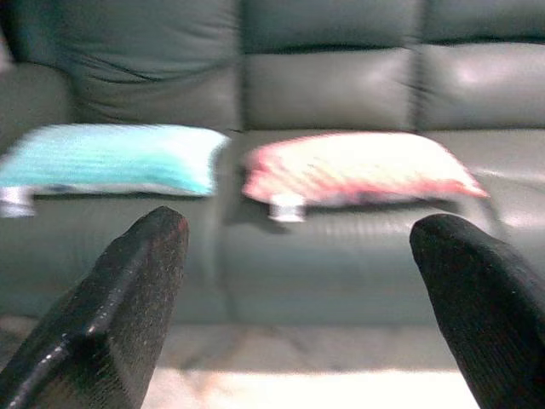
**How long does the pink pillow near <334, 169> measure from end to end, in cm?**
41.3

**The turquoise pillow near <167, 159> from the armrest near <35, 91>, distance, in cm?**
54.8

